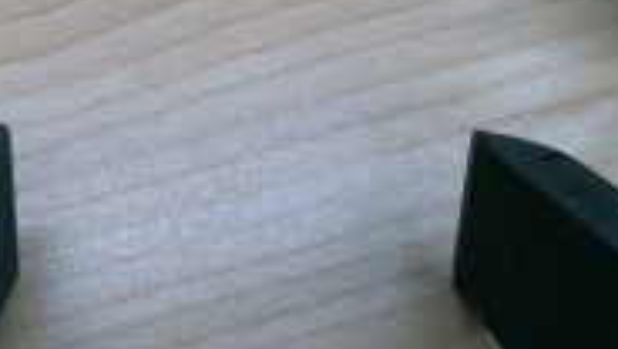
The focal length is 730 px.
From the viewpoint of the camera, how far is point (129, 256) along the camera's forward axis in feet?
0.357

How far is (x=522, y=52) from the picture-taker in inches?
5.49

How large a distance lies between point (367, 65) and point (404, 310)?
0.044 meters

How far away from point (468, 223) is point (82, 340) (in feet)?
0.181

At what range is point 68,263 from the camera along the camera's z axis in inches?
4.19

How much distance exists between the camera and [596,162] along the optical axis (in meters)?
0.132

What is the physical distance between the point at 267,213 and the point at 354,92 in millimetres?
28

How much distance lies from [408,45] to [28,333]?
82 mm

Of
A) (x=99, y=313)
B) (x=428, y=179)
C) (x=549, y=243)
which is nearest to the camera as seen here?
(x=549, y=243)

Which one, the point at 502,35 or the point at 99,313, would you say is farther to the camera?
the point at 502,35

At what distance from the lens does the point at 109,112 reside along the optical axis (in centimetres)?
11.9

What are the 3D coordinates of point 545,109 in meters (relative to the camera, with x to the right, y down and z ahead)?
(0.040, -0.011, 0.135)

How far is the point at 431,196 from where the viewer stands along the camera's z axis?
12.3cm

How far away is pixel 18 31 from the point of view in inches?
4.80

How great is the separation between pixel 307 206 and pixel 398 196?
0.015m

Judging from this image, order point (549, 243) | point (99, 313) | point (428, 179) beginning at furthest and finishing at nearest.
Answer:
point (428, 179), point (99, 313), point (549, 243)

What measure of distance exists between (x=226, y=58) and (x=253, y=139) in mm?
17

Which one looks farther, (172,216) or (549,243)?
(172,216)

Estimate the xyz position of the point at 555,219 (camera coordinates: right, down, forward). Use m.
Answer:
(0.025, 0.005, 0.081)

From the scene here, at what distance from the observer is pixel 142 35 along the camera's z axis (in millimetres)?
127

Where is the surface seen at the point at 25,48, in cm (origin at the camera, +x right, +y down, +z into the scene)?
(-5.0, -2.2, 12.1)

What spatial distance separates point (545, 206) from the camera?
8.2 centimetres
